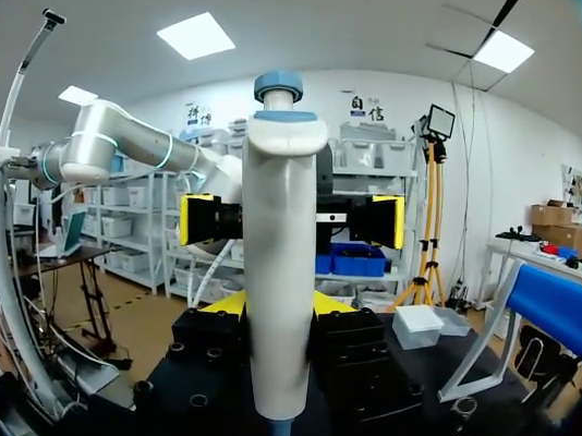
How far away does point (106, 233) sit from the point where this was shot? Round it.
233 cm
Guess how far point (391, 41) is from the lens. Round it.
154 cm
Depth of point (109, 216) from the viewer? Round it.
267 cm
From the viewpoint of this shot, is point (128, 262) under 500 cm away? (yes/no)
yes
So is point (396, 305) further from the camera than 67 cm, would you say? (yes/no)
yes
